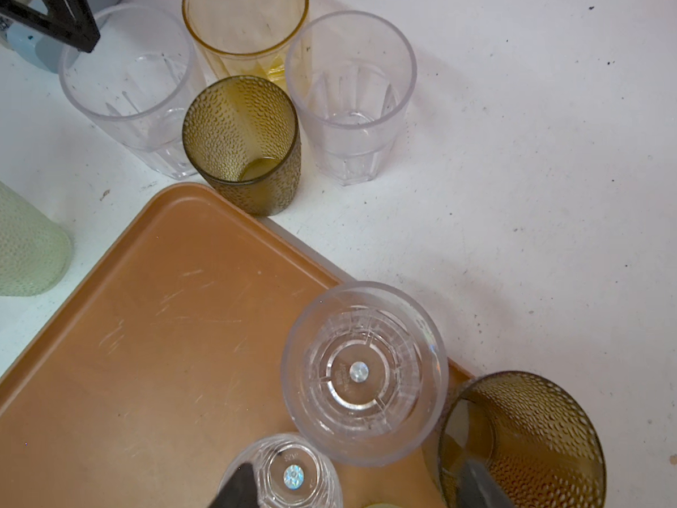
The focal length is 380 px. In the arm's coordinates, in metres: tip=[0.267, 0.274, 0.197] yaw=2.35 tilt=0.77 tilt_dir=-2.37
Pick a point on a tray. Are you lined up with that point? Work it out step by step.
Tray: at (73, 481)
Going straight down, the gripper lands at: (347, 439)
Gap right in the picture ≈ -0.184 m
Gap up in the picture ≈ -0.031 m
Picture right, in the arm's axes = (cos(yaw), sin(yaw)) = (cos(2.35), sin(2.35)) = (-0.703, 0.711)
Picture up, in the arm's axes = (-sin(yaw), cos(yaw)) = (-0.711, -0.703)
Move = gap right × picture right + gap up × picture up = -0.184 × (-0.703, 0.711) + (-0.031) × (-0.711, -0.703) = (0.151, -0.109) m
New position = tip + move = (0.267, 0.274) + (0.151, -0.109) = (0.418, 0.165) m
Distance to move = √(0.151² + (-0.109)²) = 0.186 m
Lined up (within 0.02 m)? 0.186 ≥ 0.02, so no
